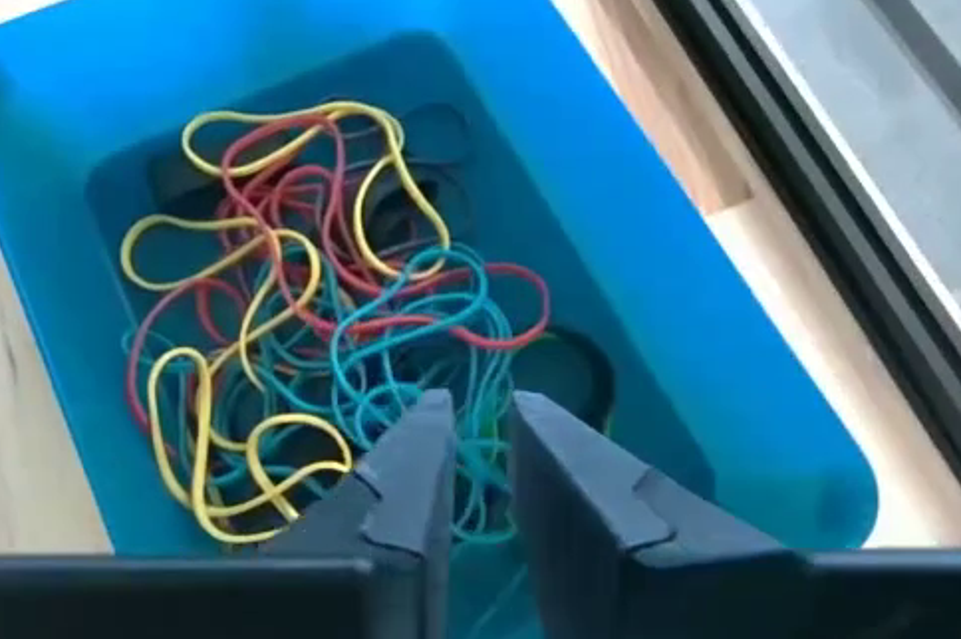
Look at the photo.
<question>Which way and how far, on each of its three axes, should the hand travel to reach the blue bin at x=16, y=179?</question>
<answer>Your fingertips get to the blue bin at x=16, y=179 if you move the hand 14.5 cm left, 2.3 cm up and 11.5 cm forward.</answer>
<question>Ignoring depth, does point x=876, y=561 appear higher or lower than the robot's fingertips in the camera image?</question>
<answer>Point x=876, y=561 is lower in the camera image.</answer>
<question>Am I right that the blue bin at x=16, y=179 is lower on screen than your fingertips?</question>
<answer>No.</answer>
